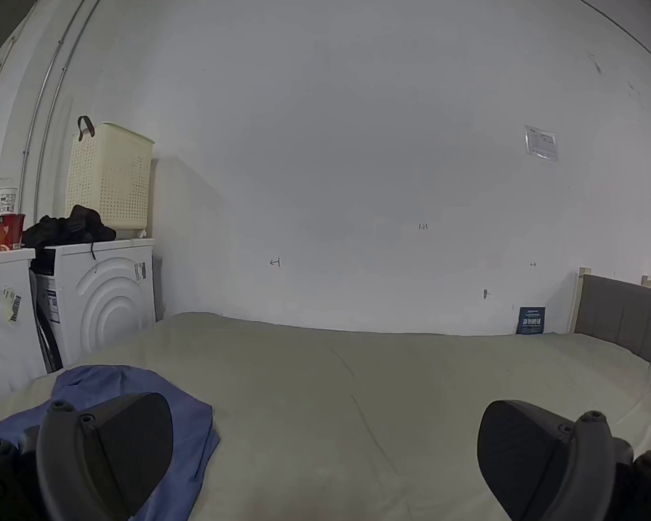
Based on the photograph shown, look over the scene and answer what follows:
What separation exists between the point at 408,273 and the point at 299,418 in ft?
2.677

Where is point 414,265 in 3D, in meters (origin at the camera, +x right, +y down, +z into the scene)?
(0.385, 0.019, 1.148)

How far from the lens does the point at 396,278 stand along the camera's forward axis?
3.802ft

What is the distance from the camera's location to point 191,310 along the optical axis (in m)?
1.262

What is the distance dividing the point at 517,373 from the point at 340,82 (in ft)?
4.517

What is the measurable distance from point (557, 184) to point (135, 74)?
2.520m

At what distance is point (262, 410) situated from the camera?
52.5cm

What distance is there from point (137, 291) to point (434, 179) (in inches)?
54.94

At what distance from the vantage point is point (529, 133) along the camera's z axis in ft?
3.412

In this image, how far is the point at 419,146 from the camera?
1109 mm

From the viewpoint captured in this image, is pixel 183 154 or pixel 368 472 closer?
pixel 368 472

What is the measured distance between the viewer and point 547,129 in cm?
102.3

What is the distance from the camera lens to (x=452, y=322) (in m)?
1.147

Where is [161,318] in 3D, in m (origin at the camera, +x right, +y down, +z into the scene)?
(-0.884, 0.304, 1.284)

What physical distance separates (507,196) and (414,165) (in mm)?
481

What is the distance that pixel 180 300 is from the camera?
1.264 m

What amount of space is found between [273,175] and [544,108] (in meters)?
1.485

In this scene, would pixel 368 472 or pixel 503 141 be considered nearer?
pixel 368 472

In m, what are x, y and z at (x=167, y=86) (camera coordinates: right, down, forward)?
(-0.894, -0.996, 1.189)

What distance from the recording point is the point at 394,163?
1.126 metres

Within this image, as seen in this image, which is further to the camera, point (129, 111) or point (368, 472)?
point (129, 111)
